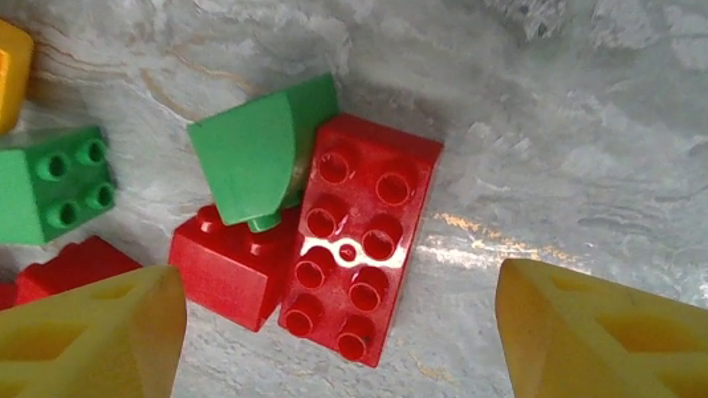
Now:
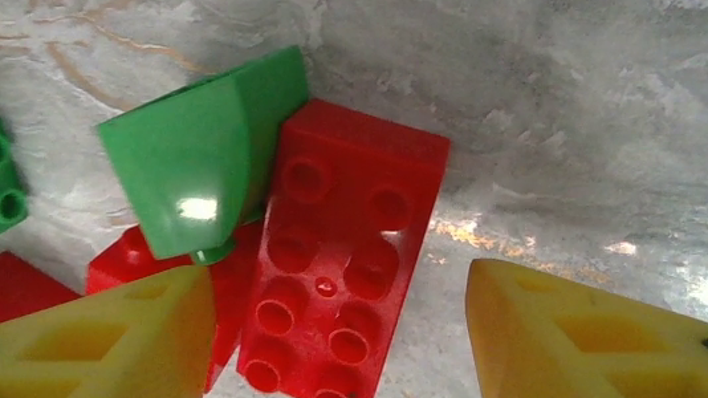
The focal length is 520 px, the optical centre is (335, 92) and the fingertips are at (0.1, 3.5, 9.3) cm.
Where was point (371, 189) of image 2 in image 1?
[382, 177]
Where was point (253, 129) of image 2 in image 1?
[297, 131]
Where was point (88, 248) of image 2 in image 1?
[160, 232]
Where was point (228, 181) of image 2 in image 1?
[279, 168]
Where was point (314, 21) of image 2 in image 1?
[343, 55]
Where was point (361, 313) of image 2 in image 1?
[374, 272]
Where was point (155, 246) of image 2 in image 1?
[224, 215]
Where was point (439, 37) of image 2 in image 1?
[435, 67]
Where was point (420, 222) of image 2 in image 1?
[418, 201]
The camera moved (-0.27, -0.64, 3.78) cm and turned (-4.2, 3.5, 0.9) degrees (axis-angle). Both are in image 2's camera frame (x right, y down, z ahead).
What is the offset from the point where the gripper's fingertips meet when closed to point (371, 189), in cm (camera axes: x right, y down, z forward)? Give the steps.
In image 1: (382, 177)
Lens distortion: small
Corrected for the turn = (382, 177) rotated by (4.2, -3.5, -0.9) degrees = (351, 138)
Parallax in y = 138 - 189 = -51 px
Pixels from centre = 138 - 92 = 46 px
Depth = (focal length × move down - pixels from centre × move ahead) / parallax = (520 × (-0.64) - 46 × 3.78) / (-51) = (-332.8 - 173.88) / (-51) = -506.68 / (-51) = 9.9 cm
Right of the camera = (x - centre x) × depth / focal length = (371 - 335) × 9.9 / 520 = 0.7 cm
Down from the camera = (y - centre y) × depth / focal length = (189 - 92) × 9.9 / 520 = 1.8 cm
From the fingertips = (right, down, depth) - fingertips = (0.7, 1.8, 9.9) - (0.1, 3.5, 9.3) = (0.6, -1.7, 0.6) cm
Would closing now pinch that exact spot? maybe
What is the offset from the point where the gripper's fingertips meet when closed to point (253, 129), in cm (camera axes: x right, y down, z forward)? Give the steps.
In image 1: (297, 131)
Lens distortion: small
Corrected for the turn = (297, 131) rotated by (4.2, -3.5, -0.9) degrees = (265, 94)
Parallax in y = 94 - 129 = -35 px
Pixels from centre = 94 - 92 = 2 px
Depth = (focal length × move down - pixels from centre × move ahead) / parallax = (520 × (-0.64) - 2 × 3.78) / (-35) = (-332.8 - 7.56) / (-35) = -340.36 / (-35) = 9.7 cm
Right of the camera = (x - centre x) × depth / focal length = (253 - 335) × 9.7 / 520 = -1.5 cm
Down from the camera = (y - centre y) × depth / focal length = (129 - 92) × 9.7 / 520 = 0.7 cm
From the fingertips = (right, down, depth) - fingertips = (-1.5, 0.7, 9.7) - (0.1, 3.5, 9.3) = (-1.6, -2.8, 0.4) cm
Would closing now pinch that exact spot? no
